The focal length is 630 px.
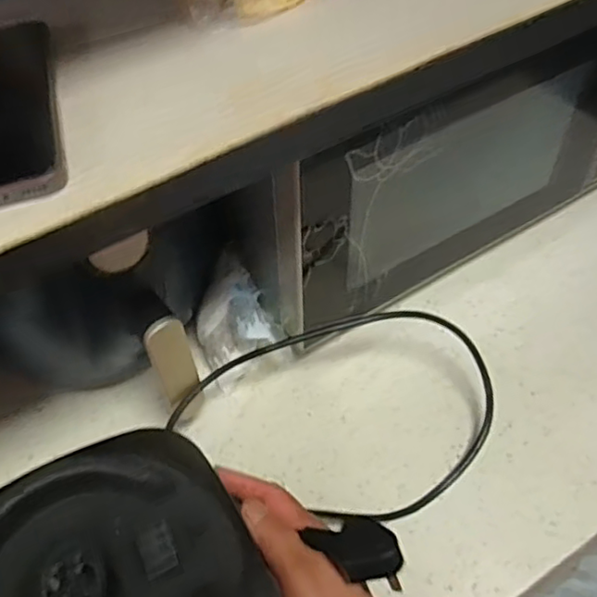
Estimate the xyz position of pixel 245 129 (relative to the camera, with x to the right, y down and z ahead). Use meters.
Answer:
(-0.029, -0.089, 0.322)

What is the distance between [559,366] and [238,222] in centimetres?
33.6

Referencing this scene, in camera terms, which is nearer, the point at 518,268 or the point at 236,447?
the point at 236,447

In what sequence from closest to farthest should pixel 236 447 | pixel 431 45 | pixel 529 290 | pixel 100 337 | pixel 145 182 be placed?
pixel 145 182 → pixel 431 45 → pixel 100 337 → pixel 236 447 → pixel 529 290

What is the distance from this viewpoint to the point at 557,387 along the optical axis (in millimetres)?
615

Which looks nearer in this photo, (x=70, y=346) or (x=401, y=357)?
(x=70, y=346)

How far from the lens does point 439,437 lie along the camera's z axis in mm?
580

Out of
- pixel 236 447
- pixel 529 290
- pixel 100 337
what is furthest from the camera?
pixel 529 290

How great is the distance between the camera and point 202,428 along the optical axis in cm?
57.7

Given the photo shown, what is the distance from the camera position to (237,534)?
335 mm

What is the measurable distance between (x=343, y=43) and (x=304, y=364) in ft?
1.107

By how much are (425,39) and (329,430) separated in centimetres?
35.3

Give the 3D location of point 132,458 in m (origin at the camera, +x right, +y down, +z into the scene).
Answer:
(-0.095, 0.089, 0.352)

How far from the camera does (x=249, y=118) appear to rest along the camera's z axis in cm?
32.7

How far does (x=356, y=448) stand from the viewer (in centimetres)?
57.6

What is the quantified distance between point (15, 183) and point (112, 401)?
36.0cm

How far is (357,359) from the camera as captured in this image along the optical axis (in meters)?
0.628

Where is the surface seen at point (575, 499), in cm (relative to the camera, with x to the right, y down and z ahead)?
(22.1, 16.2, 54.7)

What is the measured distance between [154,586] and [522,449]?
0.371 meters

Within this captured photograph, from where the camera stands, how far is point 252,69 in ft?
1.161

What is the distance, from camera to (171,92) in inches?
13.75

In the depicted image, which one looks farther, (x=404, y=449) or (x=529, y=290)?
(x=529, y=290)

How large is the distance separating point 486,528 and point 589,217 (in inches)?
14.84
